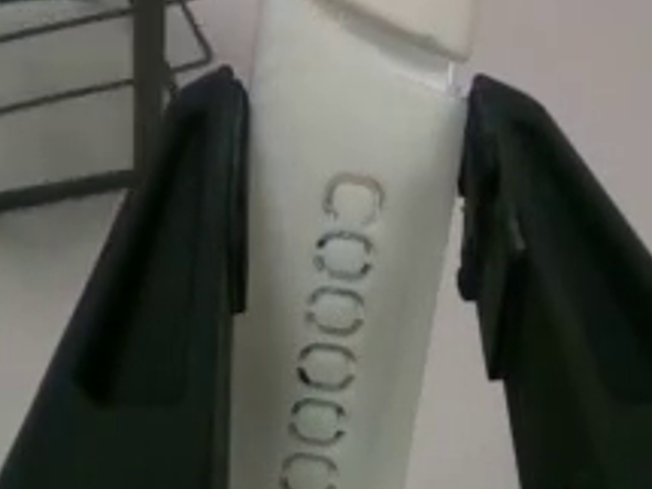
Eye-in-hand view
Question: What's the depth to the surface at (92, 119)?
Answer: 370 millimeters

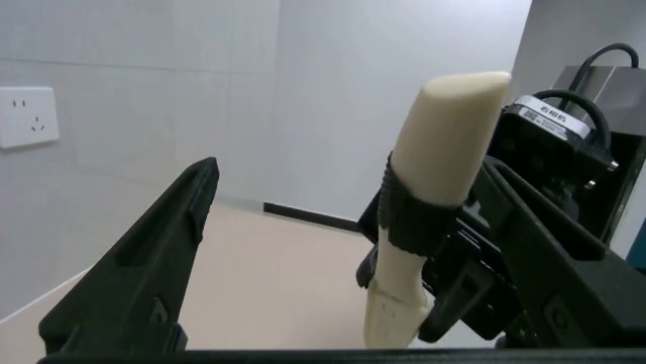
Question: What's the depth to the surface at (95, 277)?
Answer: 74 millimeters

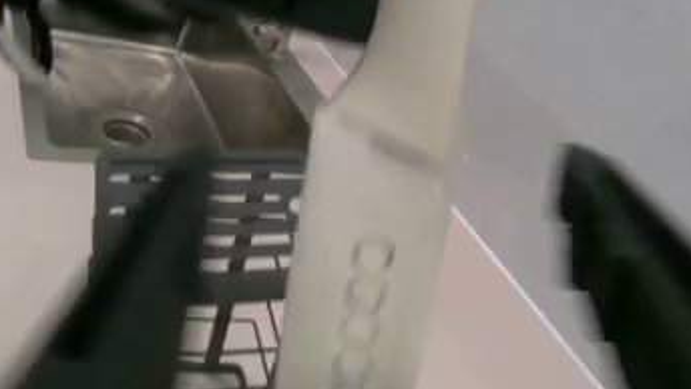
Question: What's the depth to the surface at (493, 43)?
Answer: 850 millimeters

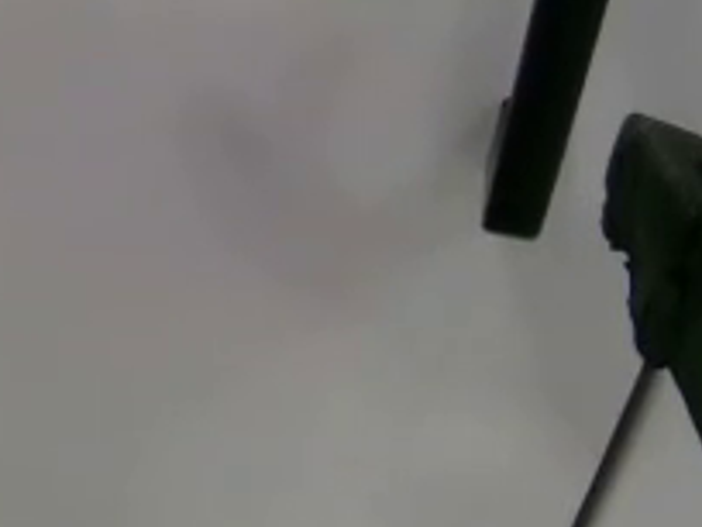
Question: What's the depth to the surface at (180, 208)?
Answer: 256 millimeters

